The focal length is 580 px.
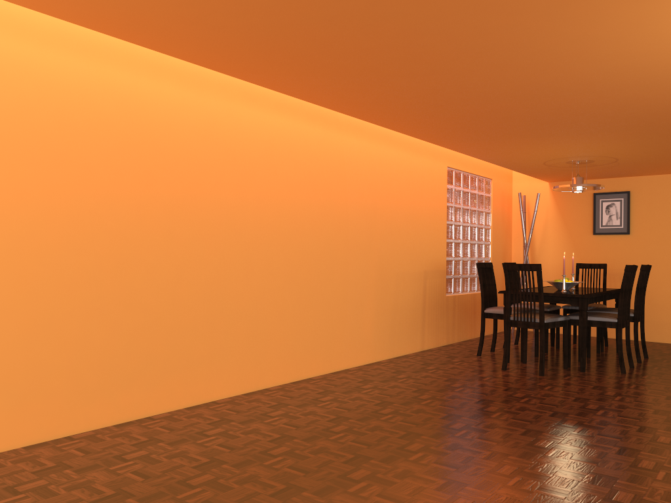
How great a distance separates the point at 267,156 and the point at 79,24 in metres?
1.55

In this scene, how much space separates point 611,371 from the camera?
14.3ft

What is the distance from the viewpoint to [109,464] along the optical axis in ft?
7.53

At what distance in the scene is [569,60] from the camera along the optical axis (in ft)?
8.44

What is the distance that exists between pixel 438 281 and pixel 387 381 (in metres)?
1.77

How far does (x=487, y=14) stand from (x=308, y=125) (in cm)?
201

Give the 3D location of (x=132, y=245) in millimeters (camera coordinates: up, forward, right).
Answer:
(31, 2904, -1014)

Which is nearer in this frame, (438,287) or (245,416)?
(245,416)

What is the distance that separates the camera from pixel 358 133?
4422mm

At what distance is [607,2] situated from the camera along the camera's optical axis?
6.53 feet

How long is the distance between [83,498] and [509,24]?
2.28m

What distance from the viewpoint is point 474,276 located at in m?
6.10

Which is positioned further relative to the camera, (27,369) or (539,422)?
(539,422)

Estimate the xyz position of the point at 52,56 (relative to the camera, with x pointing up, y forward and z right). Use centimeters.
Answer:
(87, 258, -126)

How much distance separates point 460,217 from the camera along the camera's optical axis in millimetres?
5847

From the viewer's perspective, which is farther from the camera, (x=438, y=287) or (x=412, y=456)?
(x=438, y=287)

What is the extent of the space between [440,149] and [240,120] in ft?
8.29

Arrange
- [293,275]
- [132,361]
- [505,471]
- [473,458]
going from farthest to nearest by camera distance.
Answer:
[293,275] → [132,361] → [473,458] → [505,471]

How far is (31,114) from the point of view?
8.25 ft

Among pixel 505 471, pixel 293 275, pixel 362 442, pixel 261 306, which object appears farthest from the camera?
pixel 293 275

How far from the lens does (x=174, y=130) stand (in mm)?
3100

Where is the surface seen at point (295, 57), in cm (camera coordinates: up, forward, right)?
(86, 258, -18)

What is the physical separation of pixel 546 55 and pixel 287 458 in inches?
80.1
